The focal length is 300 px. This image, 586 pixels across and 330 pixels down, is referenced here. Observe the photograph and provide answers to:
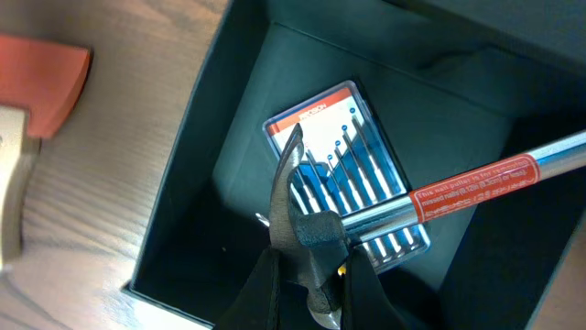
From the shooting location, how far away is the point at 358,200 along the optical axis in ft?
0.70

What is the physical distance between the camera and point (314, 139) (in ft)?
0.71

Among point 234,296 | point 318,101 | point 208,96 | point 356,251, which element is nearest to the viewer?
point 356,251

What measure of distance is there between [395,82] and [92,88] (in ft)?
0.74

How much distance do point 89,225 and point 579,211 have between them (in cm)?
31.0

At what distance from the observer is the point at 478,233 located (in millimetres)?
208

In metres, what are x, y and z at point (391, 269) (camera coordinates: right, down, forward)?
(0.077, 0.080, 0.224)

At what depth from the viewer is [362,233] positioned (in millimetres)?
95

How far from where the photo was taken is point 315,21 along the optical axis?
7.30 inches

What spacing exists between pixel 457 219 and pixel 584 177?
0.289 feet

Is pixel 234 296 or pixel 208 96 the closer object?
pixel 208 96

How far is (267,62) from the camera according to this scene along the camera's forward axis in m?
0.22

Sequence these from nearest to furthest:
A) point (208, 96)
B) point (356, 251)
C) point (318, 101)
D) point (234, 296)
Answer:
point (356, 251) → point (208, 96) → point (234, 296) → point (318, 101)

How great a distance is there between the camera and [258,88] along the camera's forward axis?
0.22 meters

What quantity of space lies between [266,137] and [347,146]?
0.194ft

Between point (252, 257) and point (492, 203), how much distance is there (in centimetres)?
17.6

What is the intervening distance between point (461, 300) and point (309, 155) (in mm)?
142

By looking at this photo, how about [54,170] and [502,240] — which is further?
[54,170]

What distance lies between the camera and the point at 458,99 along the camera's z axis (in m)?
0.22

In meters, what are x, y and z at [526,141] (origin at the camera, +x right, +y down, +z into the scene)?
(0.159, -0.015, 0.197)

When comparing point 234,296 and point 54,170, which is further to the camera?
point 54,170

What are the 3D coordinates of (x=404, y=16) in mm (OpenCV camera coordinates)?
(56, -72, 144)

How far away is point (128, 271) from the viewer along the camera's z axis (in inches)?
9.16
